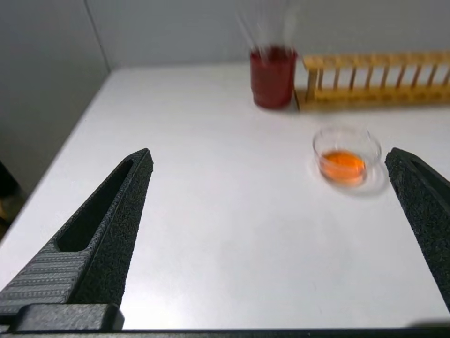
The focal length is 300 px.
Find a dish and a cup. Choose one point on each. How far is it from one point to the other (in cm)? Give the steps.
Dish: pixel (347, 155), depth ~ 43.6 cm
Cup: pixel (272, 75), depth ~ 49.5 cm
Difference in the image plane ~ 16.8 cm
Depth difference = 49.5 - 43.6 = 5.9 cm
Total distance = sqrt(difference in the image plane**2 + depth difference**2) = sqrt(16.8**2 + 5.9**2) = 17.8 cm
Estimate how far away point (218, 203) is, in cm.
38.5
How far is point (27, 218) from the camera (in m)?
0.380
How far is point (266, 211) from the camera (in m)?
0.371
